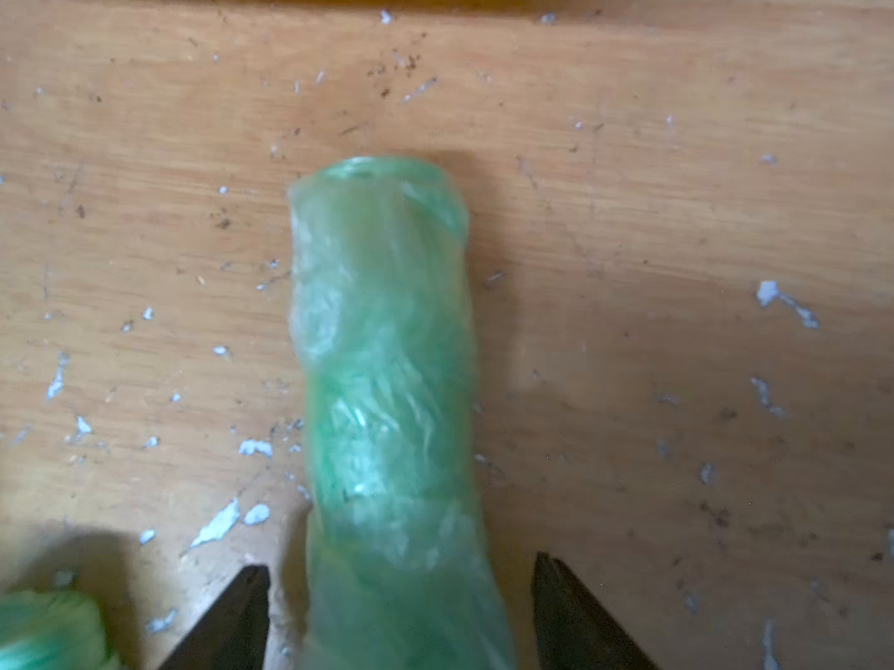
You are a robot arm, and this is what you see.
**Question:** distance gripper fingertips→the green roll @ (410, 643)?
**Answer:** Around 1.0 in.

